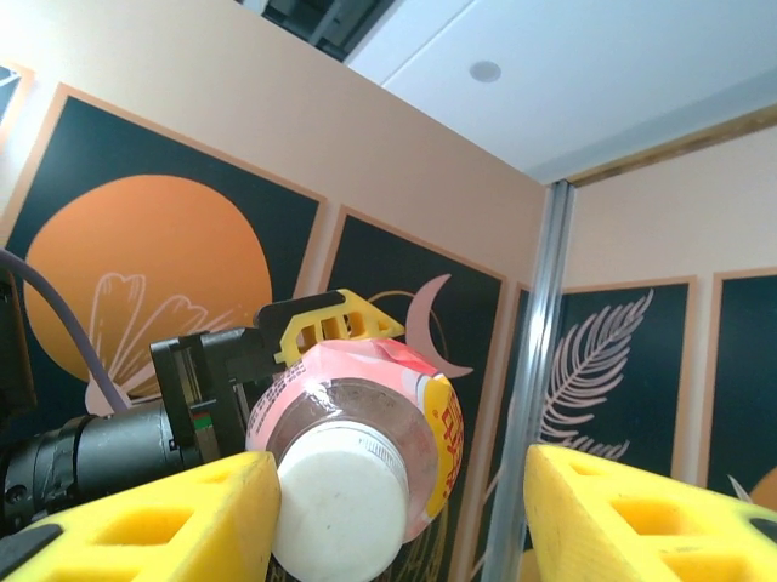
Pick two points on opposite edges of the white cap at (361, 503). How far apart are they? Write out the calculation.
True size ≈ 2.3 cm
Endpoints: (282, 498), (407, 506)
Size in pixels = √((407 - 282)² + (506 - 498)²) = 125 px
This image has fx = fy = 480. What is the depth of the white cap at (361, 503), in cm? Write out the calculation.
Distance from the camera = focal length · true size / size in pixels = 480 · 2.3 / 125 = 8.8 cm
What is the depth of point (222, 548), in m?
0.067
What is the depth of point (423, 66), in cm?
218.6
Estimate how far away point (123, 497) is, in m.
0.071
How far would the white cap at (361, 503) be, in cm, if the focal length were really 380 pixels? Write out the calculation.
Distance from the camera = focal length · true size / size in pixels = 380 · 2.3 / 125 = 7.0 cm
